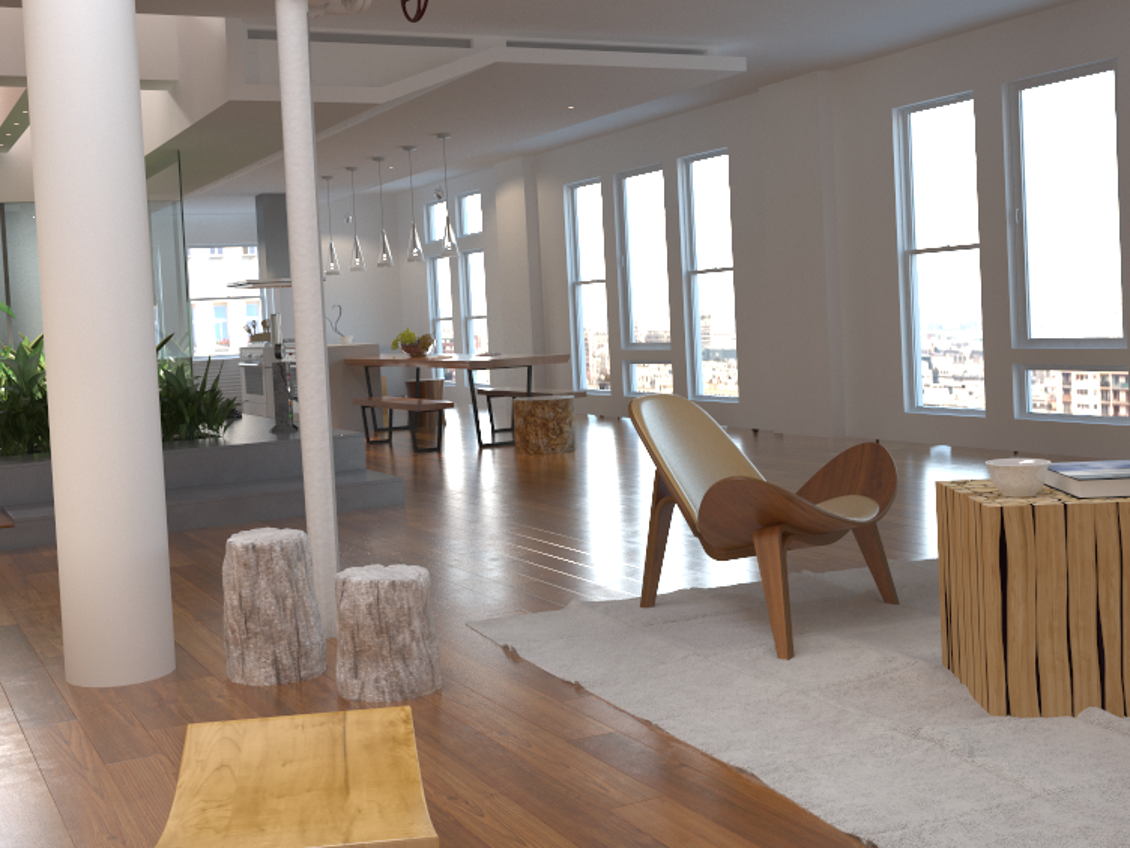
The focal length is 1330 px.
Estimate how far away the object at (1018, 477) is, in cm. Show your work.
Edges: (986, 463), (1048, 466)
Physical size ~ 15.6 cm
Size in the image = sqrt((1048 - 986)**2 + (466 - 463)**2) = 62 px
Distance from the camera = focal length * physical size / size in the image = 1330 * 15.6 / 62 = 334.6 cm
